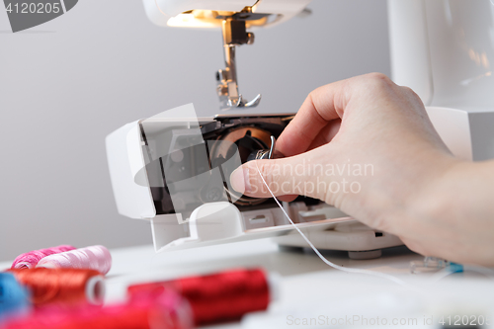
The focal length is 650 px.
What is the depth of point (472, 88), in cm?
46.8
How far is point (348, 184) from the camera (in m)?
0.35
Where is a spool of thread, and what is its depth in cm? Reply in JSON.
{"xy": [218, 294], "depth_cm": 26.3}
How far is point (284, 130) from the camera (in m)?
0.45
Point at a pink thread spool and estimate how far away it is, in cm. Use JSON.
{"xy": [80, 260], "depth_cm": 40.5}
